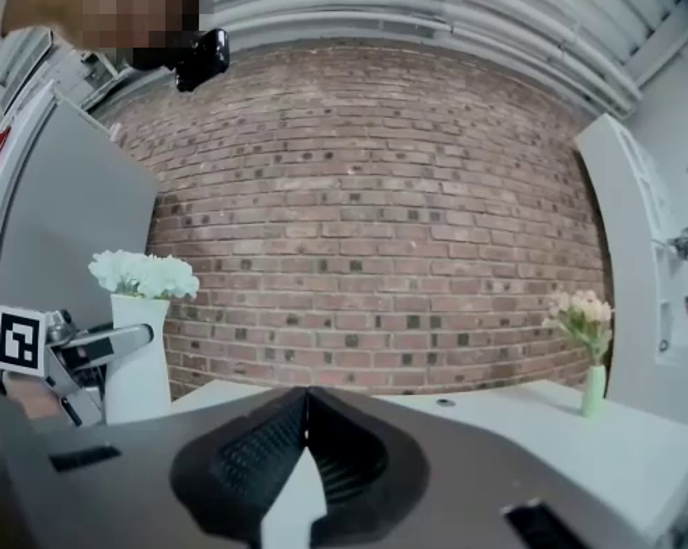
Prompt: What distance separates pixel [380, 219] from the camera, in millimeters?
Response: Maybe 702 millimeters.

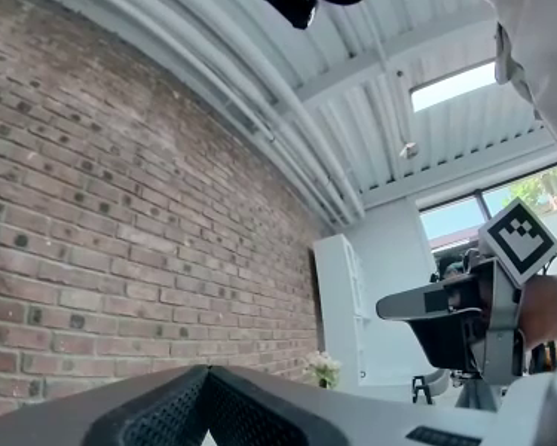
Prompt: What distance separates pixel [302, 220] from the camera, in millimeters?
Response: Maybe 2211 millimeters.

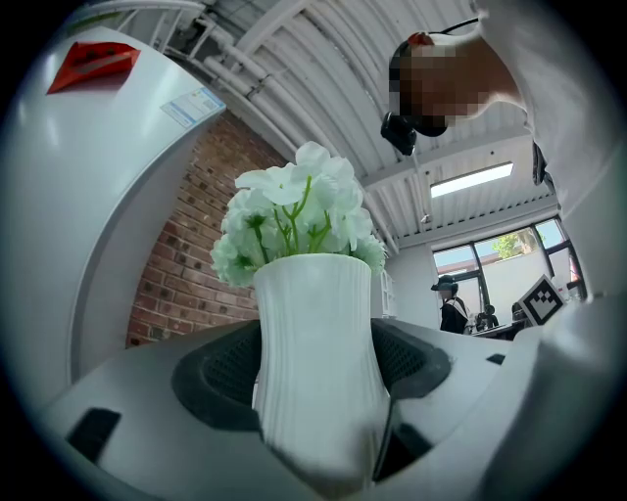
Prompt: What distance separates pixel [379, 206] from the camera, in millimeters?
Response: Maybe 2329 millimeters.

